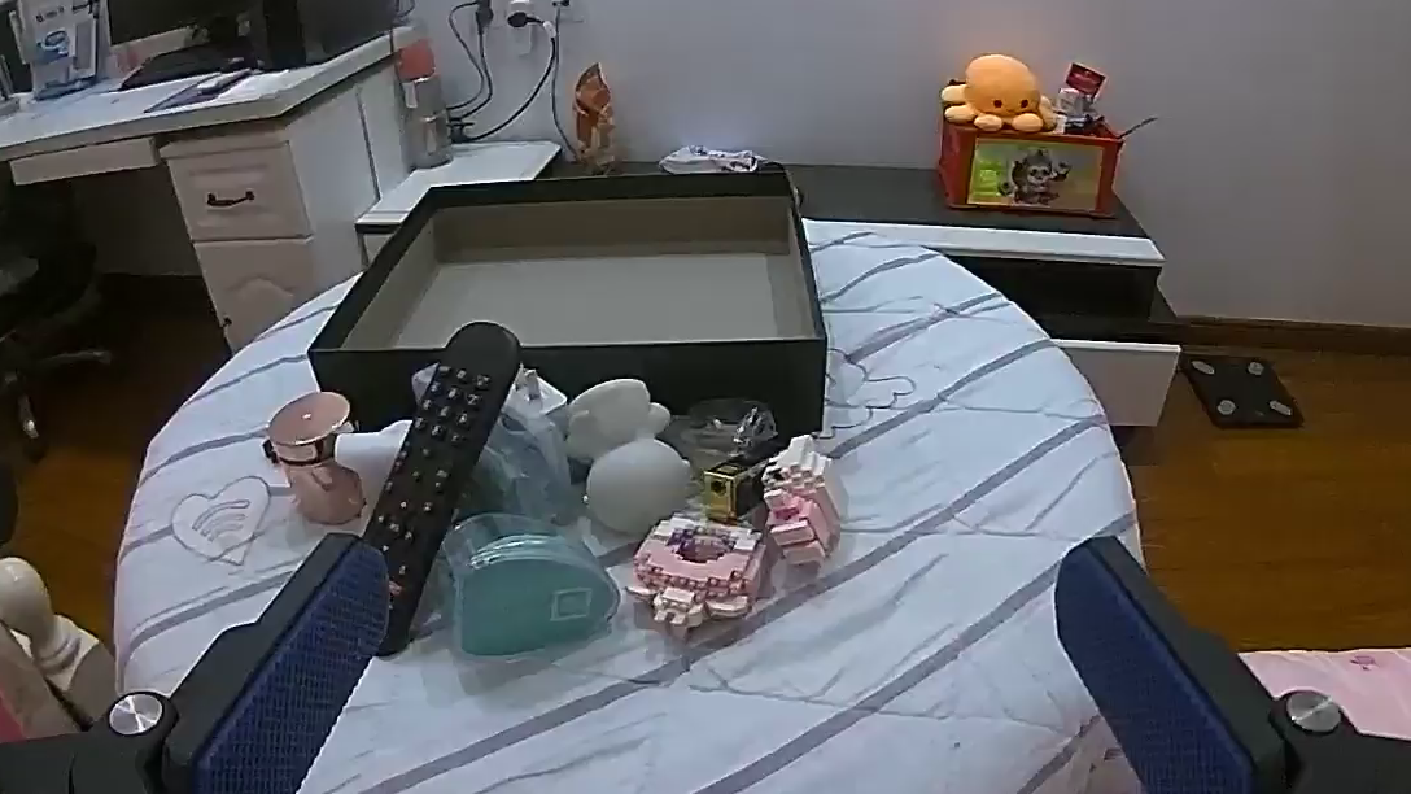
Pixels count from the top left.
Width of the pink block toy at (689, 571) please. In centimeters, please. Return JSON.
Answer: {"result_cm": 5.2}
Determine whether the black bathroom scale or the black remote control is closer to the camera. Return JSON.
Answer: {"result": "black remote control"}
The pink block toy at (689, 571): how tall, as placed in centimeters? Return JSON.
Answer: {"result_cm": 2.1}
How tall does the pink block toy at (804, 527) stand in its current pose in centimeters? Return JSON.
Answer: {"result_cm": 3.1}
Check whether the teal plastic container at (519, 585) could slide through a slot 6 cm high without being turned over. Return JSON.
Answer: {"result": true}
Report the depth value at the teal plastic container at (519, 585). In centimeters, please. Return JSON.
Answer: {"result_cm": 29.0}
